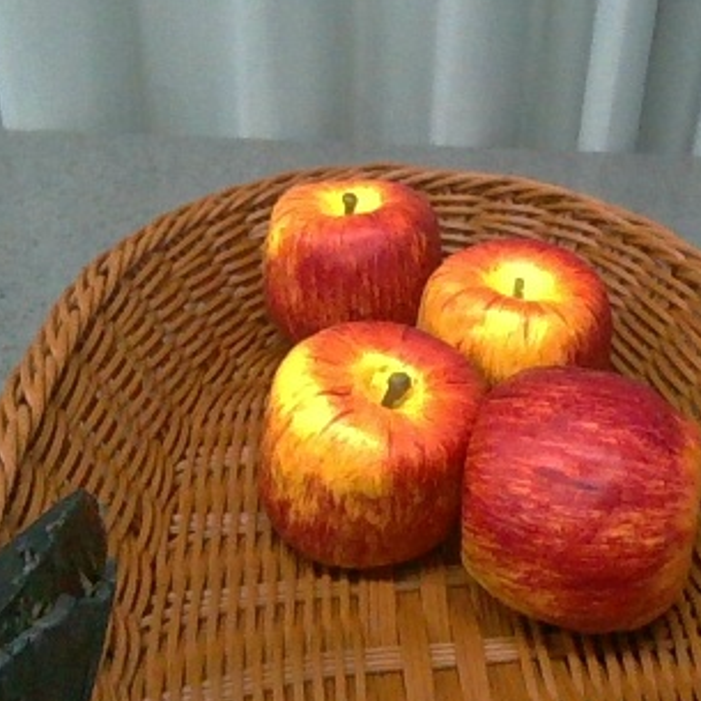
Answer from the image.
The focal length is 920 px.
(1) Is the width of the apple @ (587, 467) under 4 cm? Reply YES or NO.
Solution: NO
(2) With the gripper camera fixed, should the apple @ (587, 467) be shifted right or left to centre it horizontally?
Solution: left
